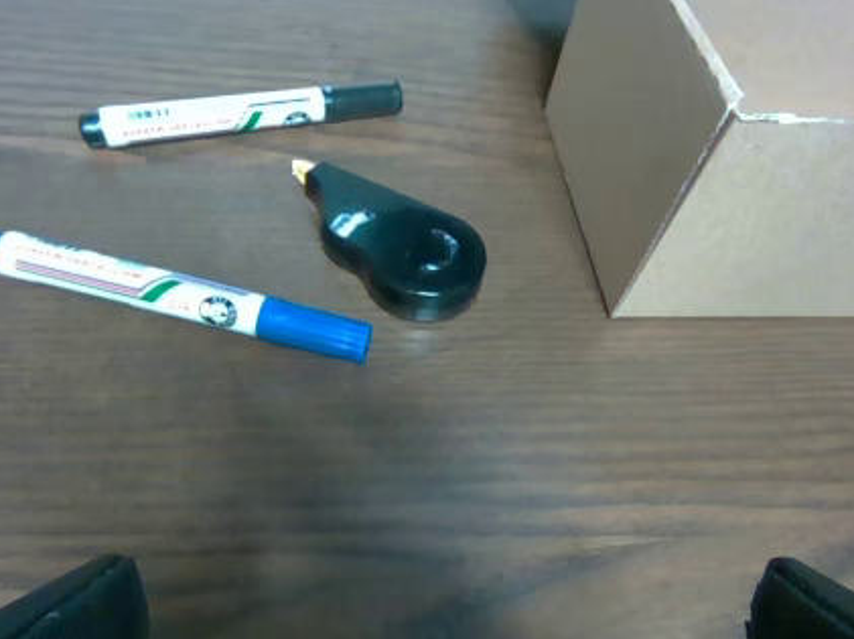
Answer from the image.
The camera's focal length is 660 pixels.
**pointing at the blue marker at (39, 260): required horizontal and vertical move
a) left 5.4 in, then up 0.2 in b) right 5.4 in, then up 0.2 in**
a

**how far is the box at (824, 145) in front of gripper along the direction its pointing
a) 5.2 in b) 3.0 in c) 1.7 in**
a

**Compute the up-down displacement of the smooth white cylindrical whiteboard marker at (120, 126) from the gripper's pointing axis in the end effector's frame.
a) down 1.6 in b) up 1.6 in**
b

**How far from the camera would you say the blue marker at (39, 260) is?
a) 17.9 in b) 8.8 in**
b

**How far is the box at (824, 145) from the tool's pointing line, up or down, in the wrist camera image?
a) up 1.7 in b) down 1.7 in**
a

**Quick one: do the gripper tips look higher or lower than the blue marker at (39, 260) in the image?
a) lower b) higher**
a

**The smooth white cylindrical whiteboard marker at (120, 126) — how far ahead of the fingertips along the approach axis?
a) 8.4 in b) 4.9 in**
a

